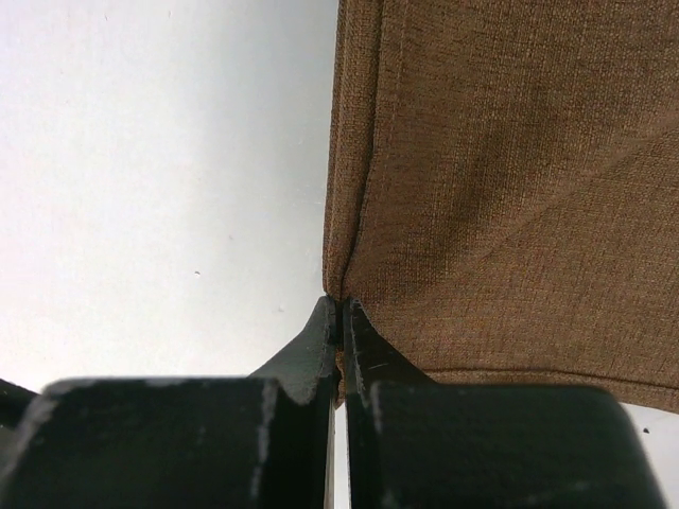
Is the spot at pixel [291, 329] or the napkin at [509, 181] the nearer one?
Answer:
The napkin at [509, 181].
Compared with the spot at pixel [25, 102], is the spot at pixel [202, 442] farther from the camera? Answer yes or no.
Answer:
No.
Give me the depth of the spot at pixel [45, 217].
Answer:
Around 20.9cm.
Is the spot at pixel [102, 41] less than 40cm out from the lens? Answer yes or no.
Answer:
Yes.
